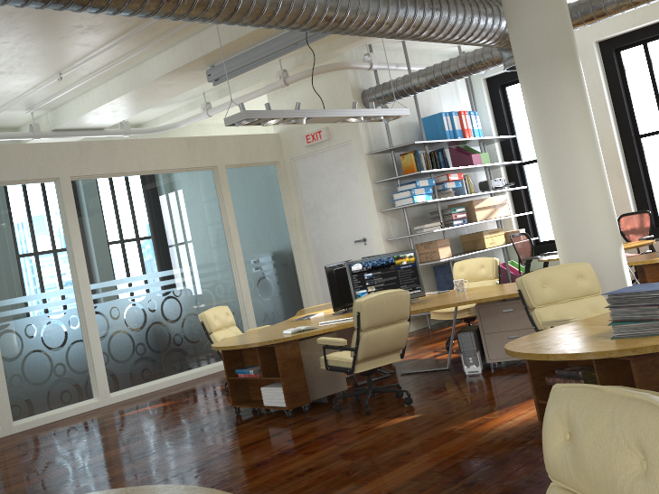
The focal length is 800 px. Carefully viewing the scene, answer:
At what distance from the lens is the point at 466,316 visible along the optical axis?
9.94 metres

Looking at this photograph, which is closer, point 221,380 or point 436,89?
point 221,380

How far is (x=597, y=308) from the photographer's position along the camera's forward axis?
21.9ft

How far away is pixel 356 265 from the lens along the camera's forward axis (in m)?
8.69

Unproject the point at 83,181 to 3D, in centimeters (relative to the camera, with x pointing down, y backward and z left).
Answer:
(-87, -1034, 324)

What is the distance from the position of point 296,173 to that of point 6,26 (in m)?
6.29

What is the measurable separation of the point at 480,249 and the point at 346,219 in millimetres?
2345

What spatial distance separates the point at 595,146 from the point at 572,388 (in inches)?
235

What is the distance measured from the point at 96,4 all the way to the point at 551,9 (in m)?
4.46

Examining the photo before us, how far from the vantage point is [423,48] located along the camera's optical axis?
1404 centimetres

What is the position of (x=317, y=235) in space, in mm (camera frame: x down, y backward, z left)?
(-191, -13372, 207)

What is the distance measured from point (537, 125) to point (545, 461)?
5.99 metres

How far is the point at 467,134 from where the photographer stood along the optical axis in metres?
13.9

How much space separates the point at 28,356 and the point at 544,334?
21.0 ft

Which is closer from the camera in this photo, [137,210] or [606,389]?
[606,389]

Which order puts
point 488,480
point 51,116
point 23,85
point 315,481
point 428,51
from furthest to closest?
point 428,51, point 51,116, point 23,85, point 315,481, point 488,480

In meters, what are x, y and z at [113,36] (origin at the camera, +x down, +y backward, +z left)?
(-2.52, -9.23, 2.53)

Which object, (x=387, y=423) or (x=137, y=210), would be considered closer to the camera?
(x=387, y=423)

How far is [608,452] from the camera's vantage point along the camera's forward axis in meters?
2.07

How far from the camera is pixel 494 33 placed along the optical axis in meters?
9.16

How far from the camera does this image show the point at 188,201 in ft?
38.7

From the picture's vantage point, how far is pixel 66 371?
9704mm

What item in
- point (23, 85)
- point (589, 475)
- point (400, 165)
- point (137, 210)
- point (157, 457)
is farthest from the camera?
point (400, 165)
